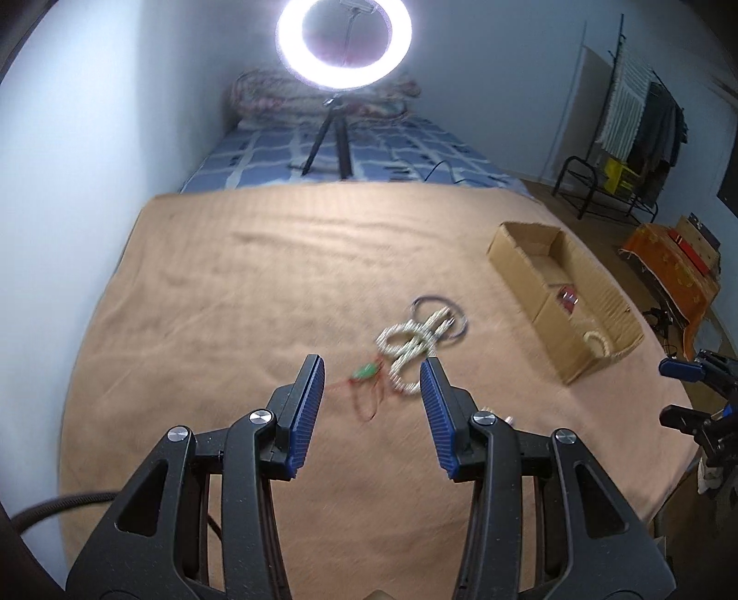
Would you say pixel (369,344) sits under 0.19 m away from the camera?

no

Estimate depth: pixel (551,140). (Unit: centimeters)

165.5 cm

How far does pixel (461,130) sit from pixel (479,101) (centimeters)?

25.0 cm

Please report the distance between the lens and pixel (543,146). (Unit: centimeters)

169.3 cm

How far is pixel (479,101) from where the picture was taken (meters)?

1.417 m

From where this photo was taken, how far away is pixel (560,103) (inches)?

55.8 in

